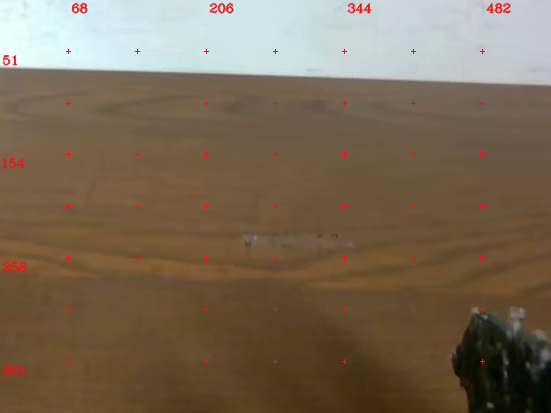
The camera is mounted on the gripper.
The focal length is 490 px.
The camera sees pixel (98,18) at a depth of 552mm.
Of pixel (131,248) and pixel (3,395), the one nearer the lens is pixel (3,395).
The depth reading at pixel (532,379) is 77mm.
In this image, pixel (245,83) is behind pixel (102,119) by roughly 102mm.
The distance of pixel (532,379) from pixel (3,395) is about 262mm.
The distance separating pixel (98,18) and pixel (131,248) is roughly 344mm.
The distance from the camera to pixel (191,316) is 306mm.
